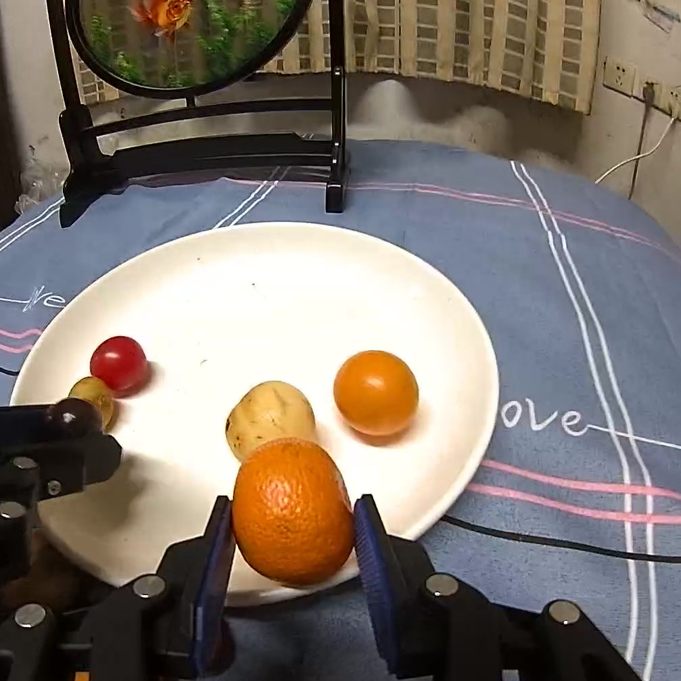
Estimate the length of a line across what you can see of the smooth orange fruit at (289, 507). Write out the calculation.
Real size ≈ 4.2 cm
Opposite edges: (276, 440), (305, 584)
Size in the image = √((305 - 276)² + (584 - 440)²) = 147 px
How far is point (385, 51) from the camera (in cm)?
69.4
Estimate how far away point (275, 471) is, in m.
0.111
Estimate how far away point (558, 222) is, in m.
0.326
